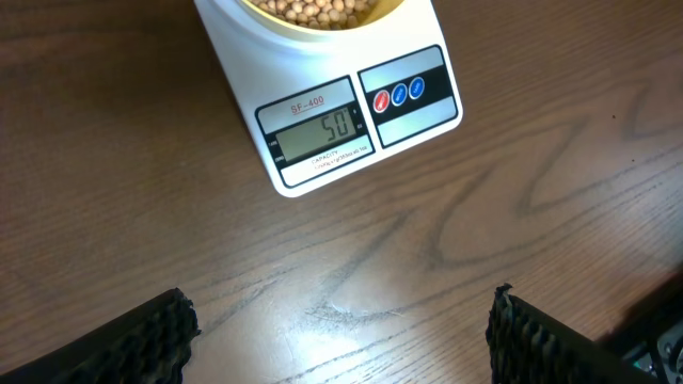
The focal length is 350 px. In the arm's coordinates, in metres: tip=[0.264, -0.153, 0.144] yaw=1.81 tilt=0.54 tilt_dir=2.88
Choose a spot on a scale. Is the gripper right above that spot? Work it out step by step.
Scale: pixel (347, 95)
Where the gripper would land: (282, 243)
Offset right in the image ≈ 0.039 m
Offset up in the image ≈ 0.100 m
Image right, in the arm's axes = (cos(yaw), sin(yaw)) = (cos(1.81), sin(1.81)) = (-0.237, 0.972)
Image up, in the arm's axes = (-sin(yaw), cos(yaw)) = (-0.972, -0.237)
Move = offset right * image right + offset up * image up = 0.039 * (-0.237, 0.972) + 0.100 * (-0.972, -0.237) = (-0.106, 0.014) m
Target = tip + move = (0.264, -0.153) + (-0.106, 0.014) = (0.158, -0.139) m
Distance to move = sqrt((-0.106)^2 + 0.014^2) = 0.107 m
Lined up (within 0.02 m)? 0.107 >= 0.02, so no
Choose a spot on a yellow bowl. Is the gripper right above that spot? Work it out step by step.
Yellow bowl: pixel (281, 27)
Where the gripper would land: (282, 243)
Offset right in the image ≈ -0.009 m
Offset up in the image ≈ 0.119 m
Image right, in the arm's axes = (cos(yaw), sin(yaw)) = (cos(1.81), sin(1.81)) = (-0.237, 0.972)
Image up, in the arm's axes = (-sin(yaw), cos(yaw)) = (-0.972, -0.237)
Move = offset right * image right + offset up * image up = -0.009 * (-0.237, 0.972) + 0.119 * (-0.972, -0.237) = (-0.114, -0.037) m
Target = tip + move = (0.264, -0.153) + (-0.114, -0.037) = (0.150, -0.190) m
Distance to move = sqrt((-0.114)^2 + (-0.037)^2) = 0.120 m
Lined up (within 0.02 m)? 0.120 >= 0.02, so no
